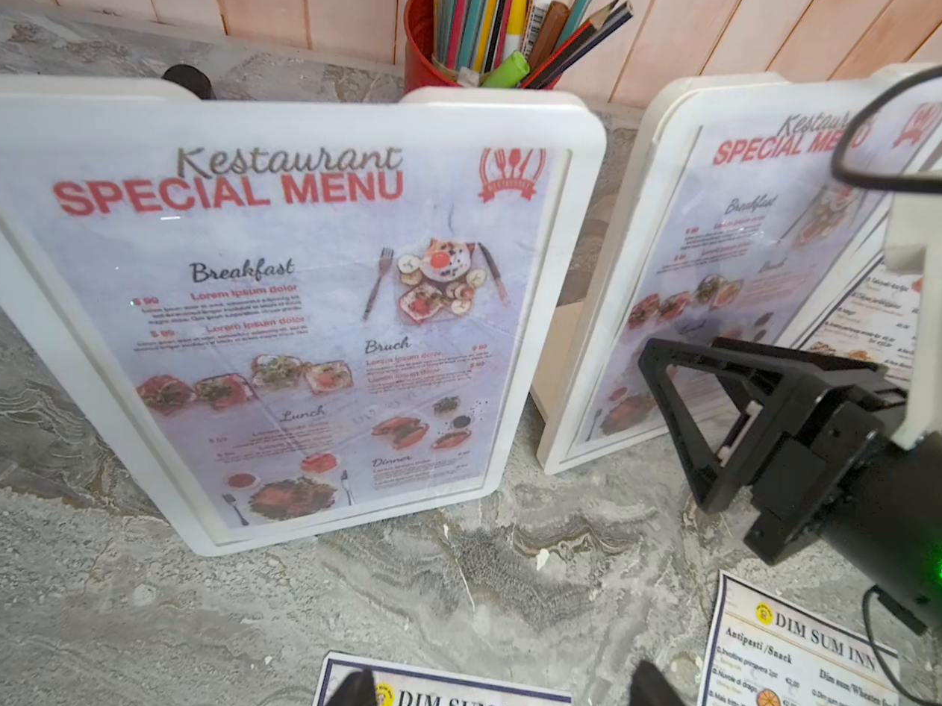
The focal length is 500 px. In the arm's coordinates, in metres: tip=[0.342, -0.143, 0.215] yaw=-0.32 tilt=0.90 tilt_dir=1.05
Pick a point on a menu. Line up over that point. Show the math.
Menu: pixel (795, 692)
Spot straight below the gripper: (415, 651)
Gap right in the picture ≈ 0.239 m
Gap up in the picture ≈ -0.025 m
Picture right, in the arm's axes = (cos(yaw), sin(yaw)) = (cos(-0.32), sin(-0.32)) = (0.949, -0.315)
Picture up, in the arm's axes = (-sin(yaw), cos(yaw)) = (0.315, 0.949)
Move = gap right · picture right + gap up · picture up = 0.239 · (0.949, -0.315) + (-0.025) · (0.315, 0.949) = (0.219, -0.099) m
Goal = tip + move = (0.342, -0.143) + (0.219, -0.099) = (0.561, -0.242) m
Length of the move = √(0.219² + (-0.099)²) = 0.240 m
Lined up before the move (within 0.02 m)? 0.240 ≥ 0.02, so no
